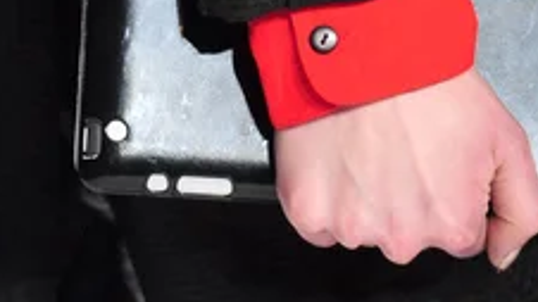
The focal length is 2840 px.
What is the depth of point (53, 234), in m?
1.310
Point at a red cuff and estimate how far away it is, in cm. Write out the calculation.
Location: (363, 51)
Endpoints: (260, 77), (474, 20)
Apparent size = √((474 - 260)² + (77 - 20)²) = 221 px
Actual size ≈ 8.4 cm
Depth = focal length · actual size / apparent size = 2840 · 8.4 / 221 = 107.9 cm
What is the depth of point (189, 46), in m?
1.154
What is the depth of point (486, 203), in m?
1.106
